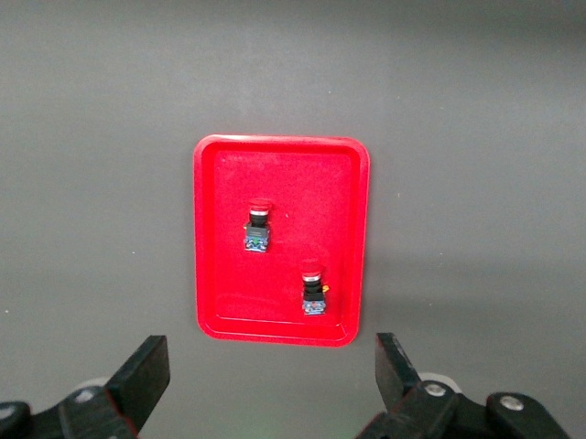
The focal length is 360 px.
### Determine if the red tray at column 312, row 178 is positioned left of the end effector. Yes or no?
no

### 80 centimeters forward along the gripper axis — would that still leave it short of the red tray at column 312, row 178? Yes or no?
no

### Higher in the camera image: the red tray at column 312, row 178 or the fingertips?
the red tray at column 312, row 178

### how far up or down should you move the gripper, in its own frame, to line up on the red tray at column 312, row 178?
up: 9.7 centimeters

